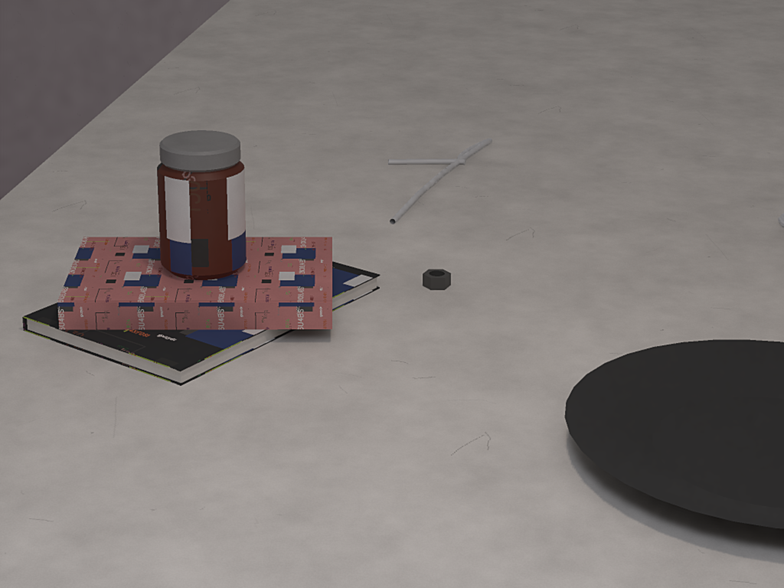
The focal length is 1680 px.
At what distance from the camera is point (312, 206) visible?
58.20 inches

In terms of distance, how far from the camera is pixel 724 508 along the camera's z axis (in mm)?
954

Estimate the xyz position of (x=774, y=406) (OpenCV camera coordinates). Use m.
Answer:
(0.251, 0.074, 1.103)

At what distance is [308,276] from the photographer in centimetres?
123.0

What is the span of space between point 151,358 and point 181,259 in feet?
0.318

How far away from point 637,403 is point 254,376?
259 millimetres

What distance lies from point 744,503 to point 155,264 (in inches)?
19.23

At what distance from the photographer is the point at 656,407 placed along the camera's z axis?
1.092 meters

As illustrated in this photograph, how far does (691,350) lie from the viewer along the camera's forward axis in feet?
3.768

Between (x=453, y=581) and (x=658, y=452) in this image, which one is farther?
(x=658, y=452)

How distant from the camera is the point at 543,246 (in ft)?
4.566

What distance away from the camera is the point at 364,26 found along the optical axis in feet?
7.001

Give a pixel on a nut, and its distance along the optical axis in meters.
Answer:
[436,279], 1.293 meters

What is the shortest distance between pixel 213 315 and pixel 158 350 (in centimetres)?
5.2

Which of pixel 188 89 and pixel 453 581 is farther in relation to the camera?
pixel 188 89

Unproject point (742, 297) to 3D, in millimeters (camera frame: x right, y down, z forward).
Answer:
(269, 3, 1291)

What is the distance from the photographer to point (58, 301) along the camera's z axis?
1.180 m

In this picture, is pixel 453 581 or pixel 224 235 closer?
pixel 453 581
